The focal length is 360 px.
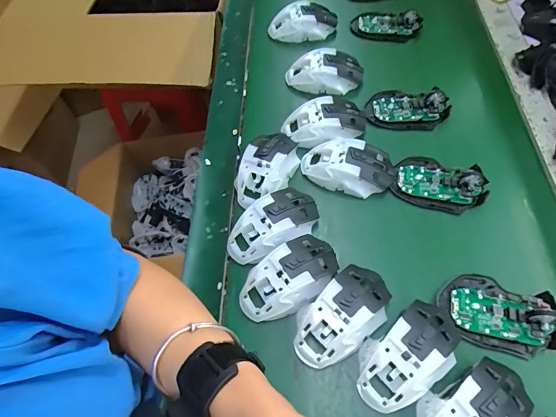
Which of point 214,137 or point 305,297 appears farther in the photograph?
point 214,137

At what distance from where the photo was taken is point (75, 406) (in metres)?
0.214

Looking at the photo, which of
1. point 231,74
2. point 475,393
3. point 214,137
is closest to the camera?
point 475,393

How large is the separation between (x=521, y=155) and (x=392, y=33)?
294mm

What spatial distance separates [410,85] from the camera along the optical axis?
564mm

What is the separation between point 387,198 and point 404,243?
0.204ft

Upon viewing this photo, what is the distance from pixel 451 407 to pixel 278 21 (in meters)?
0.603

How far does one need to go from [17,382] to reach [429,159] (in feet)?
1.516

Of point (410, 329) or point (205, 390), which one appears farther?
point (410, 329)

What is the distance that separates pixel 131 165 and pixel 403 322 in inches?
36.53

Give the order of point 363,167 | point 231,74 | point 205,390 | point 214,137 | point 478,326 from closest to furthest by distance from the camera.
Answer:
point 205,390
point 478,326
point 363,167
point 214,137
point 231,74

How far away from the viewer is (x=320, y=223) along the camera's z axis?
451 mm

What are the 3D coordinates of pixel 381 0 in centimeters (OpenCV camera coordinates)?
(19.2, -38.8, 67.8)

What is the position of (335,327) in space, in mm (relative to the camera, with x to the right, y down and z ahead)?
(56, 117, 357)

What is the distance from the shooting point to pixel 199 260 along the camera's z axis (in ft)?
1.445

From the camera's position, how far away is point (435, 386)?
34.6 cm

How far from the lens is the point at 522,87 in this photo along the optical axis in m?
0.544

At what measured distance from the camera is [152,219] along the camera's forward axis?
93.8 centimetres

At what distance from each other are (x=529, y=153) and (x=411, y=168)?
161 mm

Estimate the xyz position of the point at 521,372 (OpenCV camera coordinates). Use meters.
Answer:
(0.239, 0.162, 0.358)

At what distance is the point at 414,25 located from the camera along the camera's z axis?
61.4cm

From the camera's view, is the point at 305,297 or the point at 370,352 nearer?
the point at 370,352

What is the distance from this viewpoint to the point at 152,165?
105.4 centimetres
